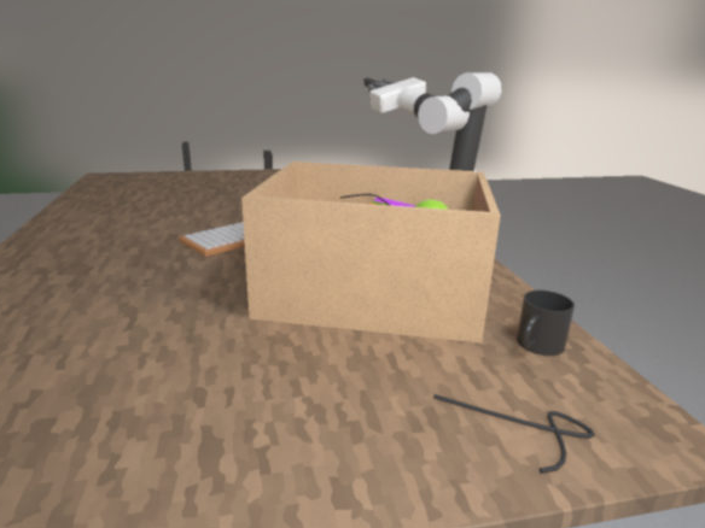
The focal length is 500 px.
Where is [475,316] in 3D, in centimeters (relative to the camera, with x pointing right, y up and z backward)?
(19.8, -8.5, -80.8)

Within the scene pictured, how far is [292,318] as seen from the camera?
34.03 inches

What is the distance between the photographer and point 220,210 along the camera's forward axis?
4.815ft

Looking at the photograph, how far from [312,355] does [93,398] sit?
1.009 ft

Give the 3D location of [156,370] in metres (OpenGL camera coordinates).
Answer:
(-0.288, -0.157, -0.731)

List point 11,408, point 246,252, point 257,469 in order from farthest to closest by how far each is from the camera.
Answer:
point 246,252 > point 11,408 > point 257,469

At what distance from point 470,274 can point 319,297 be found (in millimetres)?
250

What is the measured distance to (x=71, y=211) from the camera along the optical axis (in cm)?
142.3

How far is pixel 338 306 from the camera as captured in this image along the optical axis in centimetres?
84.1

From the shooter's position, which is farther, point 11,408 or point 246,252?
point 246,252

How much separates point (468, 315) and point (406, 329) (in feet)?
0.35

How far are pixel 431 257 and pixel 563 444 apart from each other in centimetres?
31.6

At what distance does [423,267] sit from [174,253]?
0.64 m

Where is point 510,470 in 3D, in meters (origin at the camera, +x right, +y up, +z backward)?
(0.180, -0.236, -0.572)

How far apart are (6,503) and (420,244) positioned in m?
0.60

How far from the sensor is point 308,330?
2.776ft

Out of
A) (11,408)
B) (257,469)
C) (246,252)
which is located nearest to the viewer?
(257,469)

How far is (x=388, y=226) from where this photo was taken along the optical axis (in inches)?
30.40

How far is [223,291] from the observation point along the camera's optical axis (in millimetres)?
977

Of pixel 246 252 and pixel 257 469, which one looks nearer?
pixel 257 469

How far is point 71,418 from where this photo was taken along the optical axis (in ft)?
2.08

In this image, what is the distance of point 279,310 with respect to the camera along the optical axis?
2.828 ft
